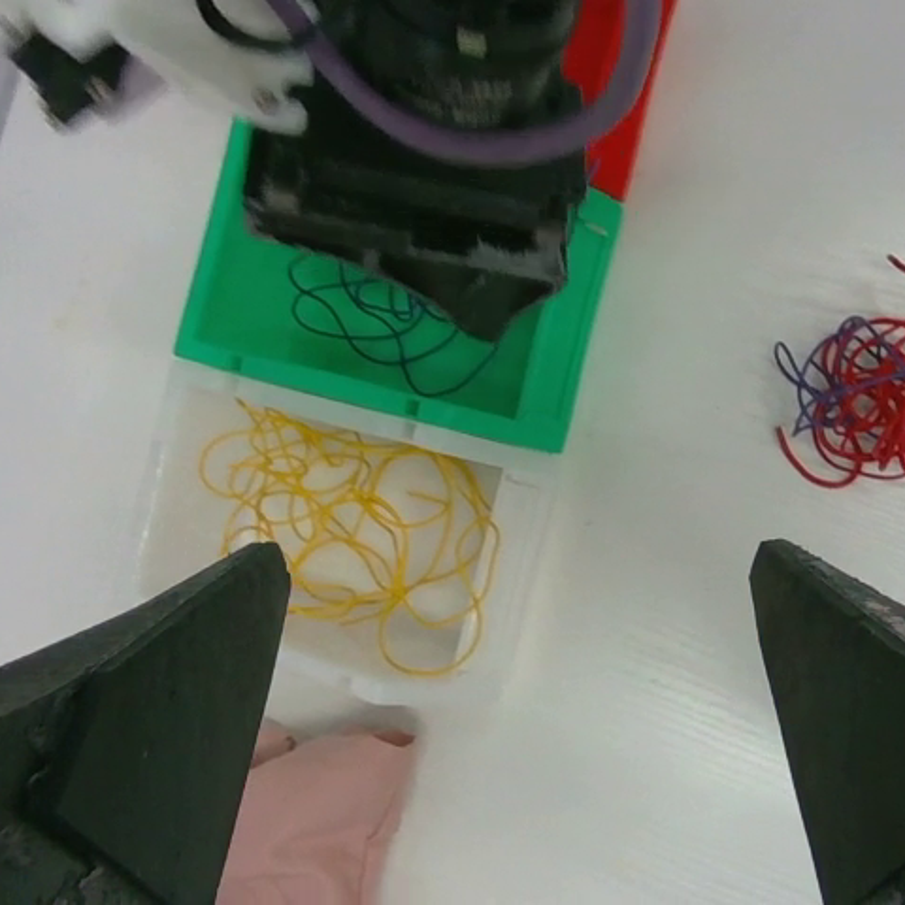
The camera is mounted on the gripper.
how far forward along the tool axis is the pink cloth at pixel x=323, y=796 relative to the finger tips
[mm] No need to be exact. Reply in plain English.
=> 40 mm along the approach axis.
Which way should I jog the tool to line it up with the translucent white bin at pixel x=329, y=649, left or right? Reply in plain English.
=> For the translucent white bin at pixel x=329, y=649, it's left.
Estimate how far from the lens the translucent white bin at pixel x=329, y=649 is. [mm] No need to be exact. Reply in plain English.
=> About 359 mm from the camera.
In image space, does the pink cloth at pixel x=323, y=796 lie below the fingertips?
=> Yes.
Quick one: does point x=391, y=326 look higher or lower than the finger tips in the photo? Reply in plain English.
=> Point x=391, y=326 is higher in the photo.
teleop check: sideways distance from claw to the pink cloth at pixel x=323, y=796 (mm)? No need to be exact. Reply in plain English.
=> That's 95 mm to the left.
